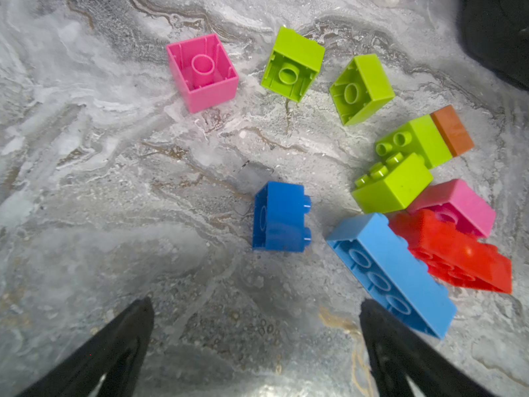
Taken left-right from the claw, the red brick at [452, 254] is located 11.1 centimeters to the right.
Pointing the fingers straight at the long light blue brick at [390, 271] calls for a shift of 6.9 centimeters to the right and 0.1 centimeters up.
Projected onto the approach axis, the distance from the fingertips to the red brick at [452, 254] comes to 3.4 centimeters.
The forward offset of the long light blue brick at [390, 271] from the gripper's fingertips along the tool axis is 2.1 centimeters.
